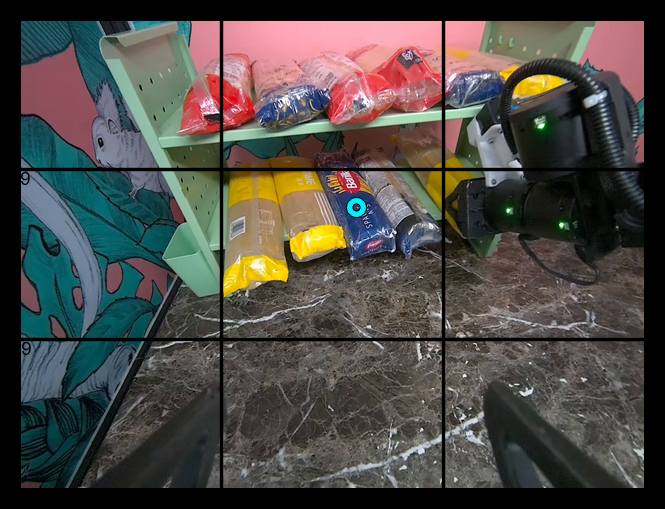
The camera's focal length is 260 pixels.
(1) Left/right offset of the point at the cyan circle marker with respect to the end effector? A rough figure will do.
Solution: Right by 1 centimeter
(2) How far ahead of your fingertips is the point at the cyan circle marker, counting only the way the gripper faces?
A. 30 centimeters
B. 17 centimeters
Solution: A
